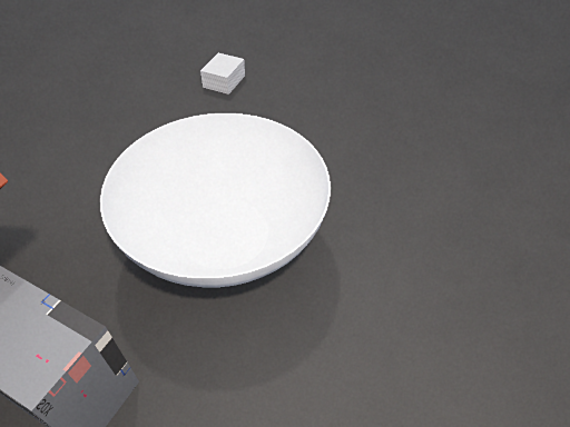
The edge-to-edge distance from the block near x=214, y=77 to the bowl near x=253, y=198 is 10.3 cm.
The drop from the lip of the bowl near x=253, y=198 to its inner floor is 5.0 cm.
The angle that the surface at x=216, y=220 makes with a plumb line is 90 degrees.
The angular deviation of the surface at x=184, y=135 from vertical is 20 degrees.
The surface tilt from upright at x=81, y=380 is 0 degrees.
